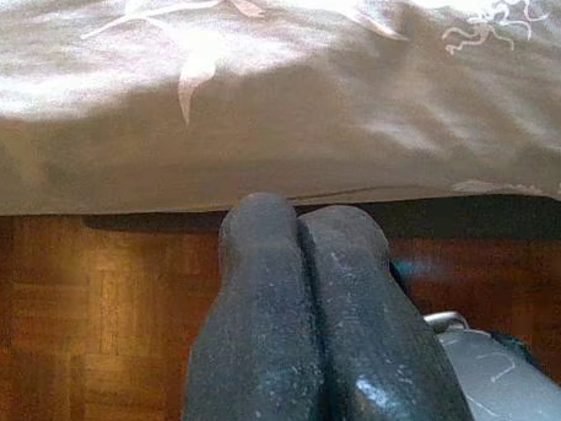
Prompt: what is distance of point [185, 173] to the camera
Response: The depth is 336 mm.

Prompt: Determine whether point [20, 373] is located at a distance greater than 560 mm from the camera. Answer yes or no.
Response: Yes.

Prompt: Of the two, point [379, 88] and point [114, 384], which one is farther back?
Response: I'd go with point [114, 384].

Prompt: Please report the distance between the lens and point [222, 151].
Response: About 315 mm from the camera.

